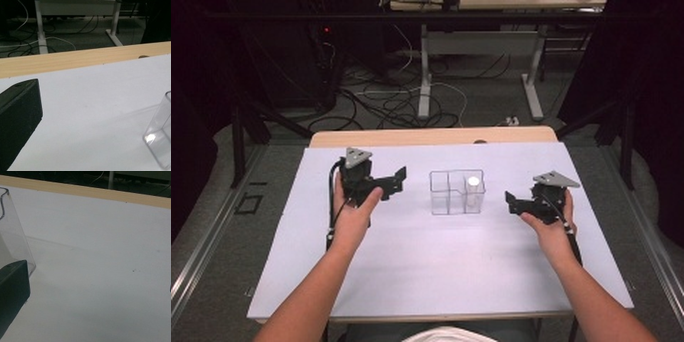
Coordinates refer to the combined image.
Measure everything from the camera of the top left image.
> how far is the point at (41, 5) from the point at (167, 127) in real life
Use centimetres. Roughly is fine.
155 centimetres.
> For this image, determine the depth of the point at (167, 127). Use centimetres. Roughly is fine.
19 centimetres.
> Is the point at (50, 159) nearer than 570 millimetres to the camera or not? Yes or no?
Yes.
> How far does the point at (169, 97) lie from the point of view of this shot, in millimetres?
193 millimetres.
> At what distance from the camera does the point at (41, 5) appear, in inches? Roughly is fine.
58 inches.
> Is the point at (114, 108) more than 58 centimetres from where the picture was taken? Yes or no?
No.
